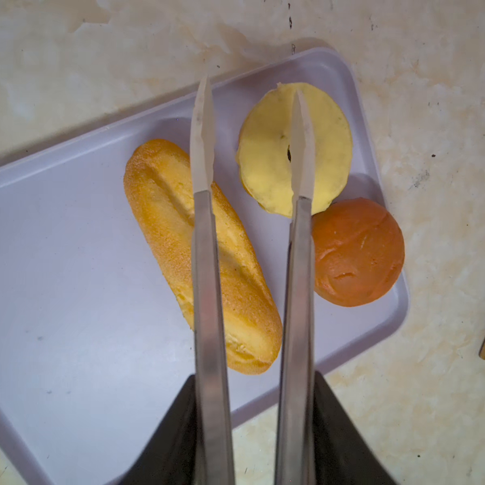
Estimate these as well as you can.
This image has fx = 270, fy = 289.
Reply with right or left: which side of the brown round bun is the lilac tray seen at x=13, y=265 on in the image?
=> left
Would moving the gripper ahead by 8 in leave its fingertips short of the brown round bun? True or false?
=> false
